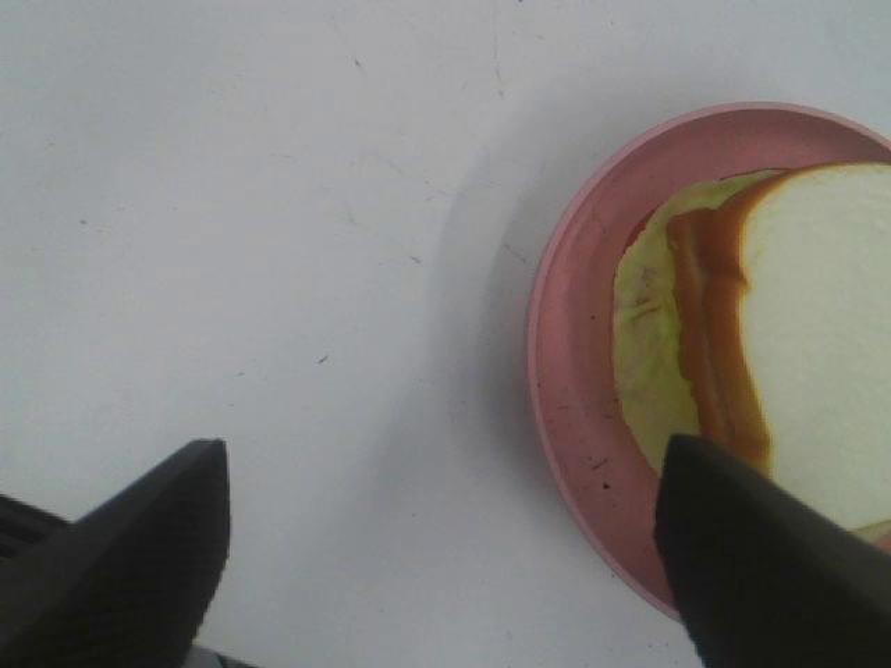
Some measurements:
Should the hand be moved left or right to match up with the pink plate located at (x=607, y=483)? Right
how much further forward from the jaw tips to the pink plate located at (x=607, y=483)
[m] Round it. About 0.13 meters
